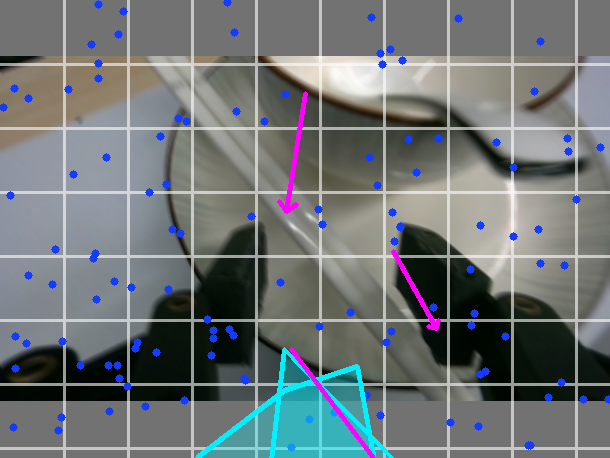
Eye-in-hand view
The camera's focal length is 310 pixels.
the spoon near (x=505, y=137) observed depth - 5.7 centimeters
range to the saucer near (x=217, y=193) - 13.9 centimeters
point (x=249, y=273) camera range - 7.5 centimeters
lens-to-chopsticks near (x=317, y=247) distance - 9.6 centimeters
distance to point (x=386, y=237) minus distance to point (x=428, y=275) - 6.1 centimeters
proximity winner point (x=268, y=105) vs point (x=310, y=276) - point (x=268, y=105)
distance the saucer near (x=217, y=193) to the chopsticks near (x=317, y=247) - 6.4 centimeters
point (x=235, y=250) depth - 8.1 centimeters
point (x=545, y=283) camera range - 12.1 centimeters
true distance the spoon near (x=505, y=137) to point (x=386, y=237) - 8.6 centimeters
